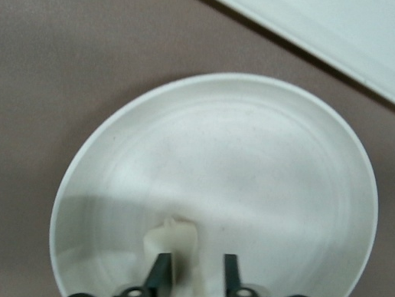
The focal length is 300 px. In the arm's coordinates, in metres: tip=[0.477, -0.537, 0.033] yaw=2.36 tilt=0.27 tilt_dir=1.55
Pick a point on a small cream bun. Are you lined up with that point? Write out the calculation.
Small cream bun: at (175, 244)
Where the gripper would land: (195, 276)
Gap right in the image ≈ -0.010 m
Gap up in the image ≈ 0.017 m
Image right, in the arm's axes = (cos(yaw), sin(yaw)) = (cos(2.36), sin(2.36)) = (-0.710, 0.704)
Image up, in the arm's axes = (-sin(yaw), cos(yaw)) = (-0.704, -0.710)
Move = gap right × image right + gap up × image up = -0.010 × (-0.710, 0.704) + 0.017 × (-0.704, -0.710) = (-0.005, -0.019) m
New position = tip + move = (0.477, -0.537) + (-0.005, -0.019) = (0.472, -0.556) m
Distance to move = √((-0.005)² + (-0.019)²) = 0.01965 m
Lined up (within 0.02 m)? 0.01965 < 0.02, so yes
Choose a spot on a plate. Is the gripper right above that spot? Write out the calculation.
Plate: at (275, 176)
Where the gripper would land: (195, 276)
Gap right in the image ≈ 0.053 m
Gap up in the image ≈ 0.050 m
Image right, in the arm's axes = (cos(yaw), sin(yaw)) = (cos(2.36), sin(2.36)) = (-0.710, 0.704)
Image up, in the arm's axes = (-sin(yaw), cos(yaw)) = (-0.704, -0.710)
Move = gap right × image right + gap up × image up = 0.053 × (-0.710, 0.704) + 0.050 × (-0.704, -0.710) = (-0.073, 0.002) m
New position = tip + move = (0.477, -0.537) + (-0.073, 0.002) = (0.404, -0.535) m
Distance to move = √((-0.073)² + 0.002²) = 0.073 m
Lined up (within 0.02 m)? 0.073 ≥ 0.02, so no
